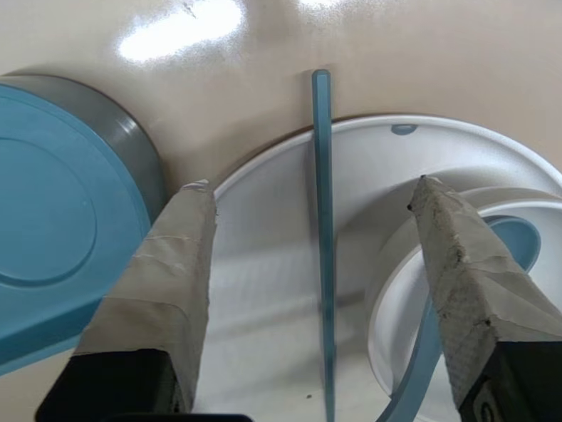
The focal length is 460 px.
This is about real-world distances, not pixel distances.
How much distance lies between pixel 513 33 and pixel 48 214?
0.229 m

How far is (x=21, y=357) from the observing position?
0.209 m

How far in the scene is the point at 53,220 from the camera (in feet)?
0.698

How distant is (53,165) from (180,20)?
0.279 feet

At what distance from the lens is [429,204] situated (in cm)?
13.0

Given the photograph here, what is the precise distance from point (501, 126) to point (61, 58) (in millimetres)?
211

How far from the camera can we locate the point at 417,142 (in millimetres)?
223

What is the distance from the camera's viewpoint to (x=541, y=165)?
0.226 m

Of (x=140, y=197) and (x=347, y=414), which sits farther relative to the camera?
(x=347, y=414)

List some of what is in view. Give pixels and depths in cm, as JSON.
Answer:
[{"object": "table", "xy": [457, 64], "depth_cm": 21.9}, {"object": "blue spoon", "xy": [518, 236], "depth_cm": 21.7}, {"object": "chopstick", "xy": [323, 242], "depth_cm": 24.1}]

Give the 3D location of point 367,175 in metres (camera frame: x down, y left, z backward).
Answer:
(-0.017, -0.042, -0.229)

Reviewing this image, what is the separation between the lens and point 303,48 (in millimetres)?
213

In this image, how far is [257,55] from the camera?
214mm

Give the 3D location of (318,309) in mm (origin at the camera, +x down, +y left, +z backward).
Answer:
(55, -21, -261)

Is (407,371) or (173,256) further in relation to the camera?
(407,371)

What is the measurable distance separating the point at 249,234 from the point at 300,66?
0.282ft

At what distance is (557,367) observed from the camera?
0.076m

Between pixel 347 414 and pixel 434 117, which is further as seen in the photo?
pixel 347 414
